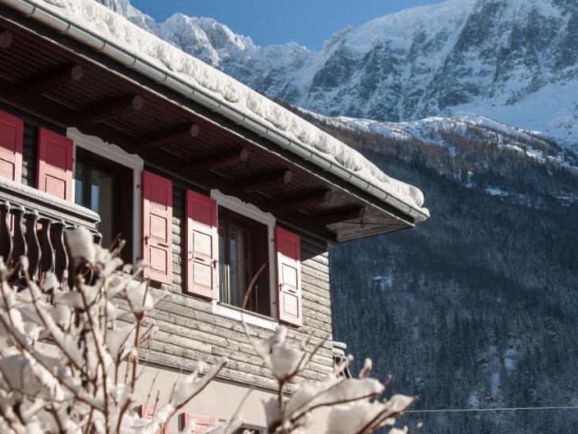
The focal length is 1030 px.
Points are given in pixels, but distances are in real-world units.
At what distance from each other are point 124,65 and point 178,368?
9.32 ft

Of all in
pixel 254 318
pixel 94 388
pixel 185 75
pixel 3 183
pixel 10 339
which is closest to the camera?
pixel 94 388

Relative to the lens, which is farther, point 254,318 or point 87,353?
point 254,318

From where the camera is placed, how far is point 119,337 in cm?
349

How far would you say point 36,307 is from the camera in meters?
3.27

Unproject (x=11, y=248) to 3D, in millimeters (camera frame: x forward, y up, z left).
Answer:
(6668, -205, 1807)

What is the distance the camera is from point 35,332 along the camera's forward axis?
3.95 metres

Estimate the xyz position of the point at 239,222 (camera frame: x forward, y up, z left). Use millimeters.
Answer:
(11044, -54, 529)

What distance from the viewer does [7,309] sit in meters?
3.02

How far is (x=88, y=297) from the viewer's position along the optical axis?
318 centimetres

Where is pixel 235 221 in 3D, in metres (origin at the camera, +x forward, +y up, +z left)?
(11.01, -0.05, 0.58)

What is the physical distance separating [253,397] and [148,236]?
210cm

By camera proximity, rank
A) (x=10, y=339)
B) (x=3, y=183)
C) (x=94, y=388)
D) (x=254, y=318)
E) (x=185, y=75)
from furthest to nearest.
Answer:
(x=254, y=318)
(x=185, y=75)
(x=3, y=183)
(x=10, y=339)
(x=94, y=388)

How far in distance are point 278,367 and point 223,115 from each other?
6.64 m

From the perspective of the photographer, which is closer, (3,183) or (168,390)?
(3,183)

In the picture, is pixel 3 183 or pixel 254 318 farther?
pixel 254 318

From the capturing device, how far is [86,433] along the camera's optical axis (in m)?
3.03

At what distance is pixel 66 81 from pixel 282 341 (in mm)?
5640

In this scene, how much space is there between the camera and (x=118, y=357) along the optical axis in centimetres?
349

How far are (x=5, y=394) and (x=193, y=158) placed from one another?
6.84m

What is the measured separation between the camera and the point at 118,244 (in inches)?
364

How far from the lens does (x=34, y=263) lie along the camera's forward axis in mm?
7653

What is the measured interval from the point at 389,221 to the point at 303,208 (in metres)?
1.20
